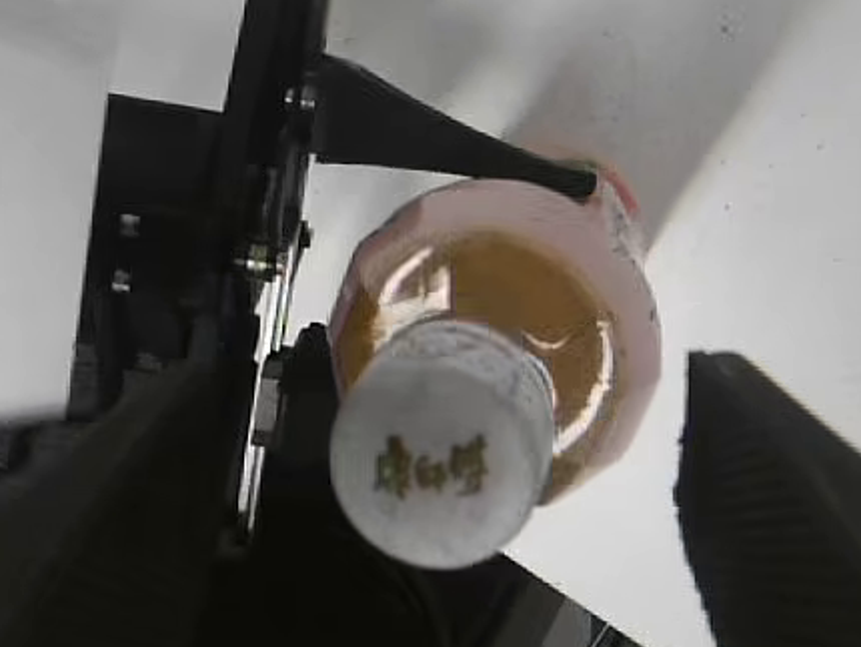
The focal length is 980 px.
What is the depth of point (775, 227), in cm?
32.6
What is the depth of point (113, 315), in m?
0.210
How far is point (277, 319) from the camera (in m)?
0.246
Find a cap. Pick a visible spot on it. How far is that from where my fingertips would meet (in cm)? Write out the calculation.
Where the fingertips would meet: pixel (452, 429), depth ≈ 12.1 cm
Cap: pixel (439, 467), depth ≈ 12.7 cm
Forward = object depth − fingertip depth = 12.7 − 12.1 = 0.6 cm
Right of the fingertips ≈ -0.2 cm
Down from the fingertips ≈ 0.6 cm
Total distance = √(forward² + right² + down²) = √(0.6² + (-0.2)² + 0.6²) = 0.9 cm
